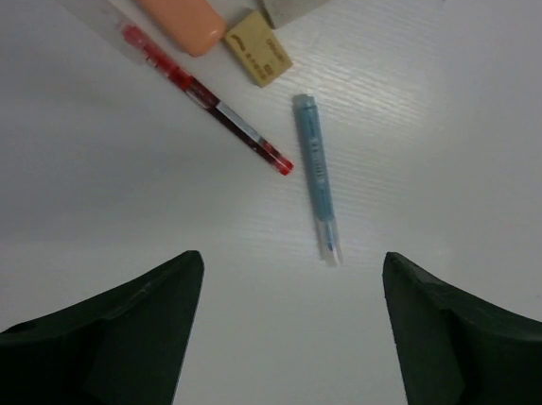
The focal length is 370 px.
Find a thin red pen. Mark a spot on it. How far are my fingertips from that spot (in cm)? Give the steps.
Where the fingertips would meet: at (290, 258), depth ≈ 14.9 cm
Thin red pen: at (135, 37), depth ≈ 17.5 cm
Ahead = object depth - fingertip depth = 17.5 - 14.9 = 2.6 cm
Right of the fingertips ≈ -7.5 cm
Down from the fingertips ≈ -10.3 cm
Straight-line distance = sqrt(ahead^2 + right^2 + down^2) = sqrt(2.6^2 + (-7.5)^2 + (-10.3)^2) = 13.0 cm
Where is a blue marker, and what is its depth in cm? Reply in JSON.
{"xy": [305, 109], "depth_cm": 21.1}
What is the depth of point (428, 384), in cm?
9.4
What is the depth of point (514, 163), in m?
0.280
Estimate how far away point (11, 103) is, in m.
0.175
